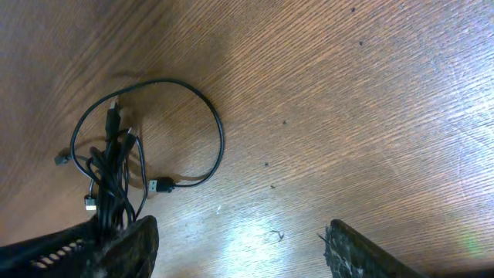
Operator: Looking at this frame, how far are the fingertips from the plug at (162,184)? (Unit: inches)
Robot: 8
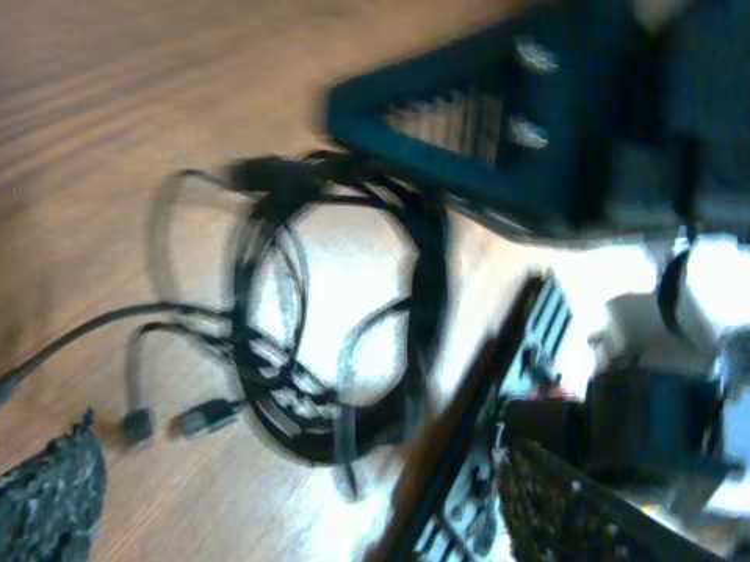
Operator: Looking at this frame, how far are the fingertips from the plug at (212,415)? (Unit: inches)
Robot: 8
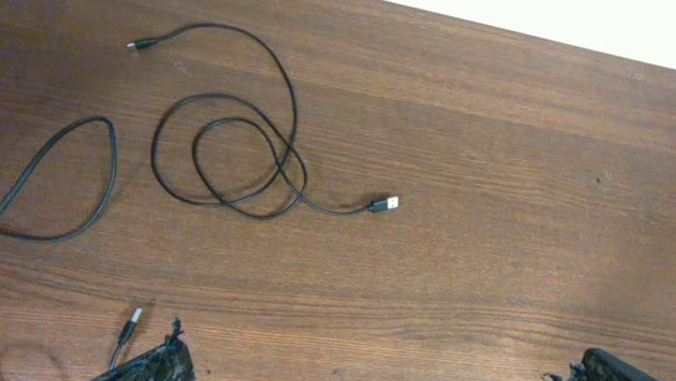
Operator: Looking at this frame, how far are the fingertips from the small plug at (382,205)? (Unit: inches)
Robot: 13
